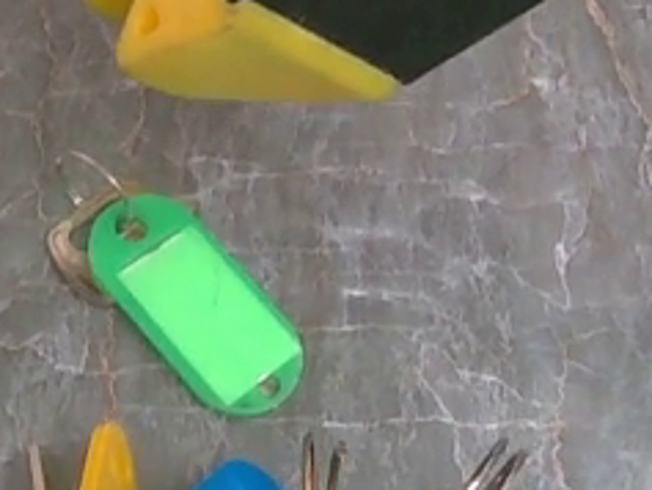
- measured depth of the green key: 196mm
- width across the green key: 22mm
- the green key len: 50mm
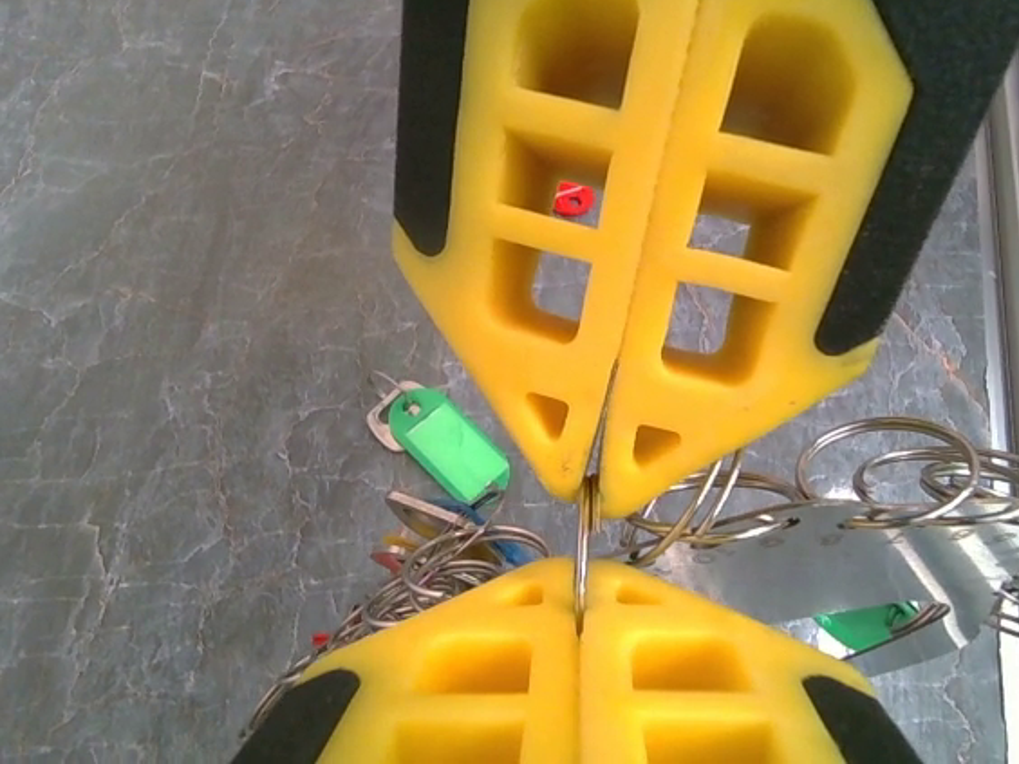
- measured depth of the green key: 237mm
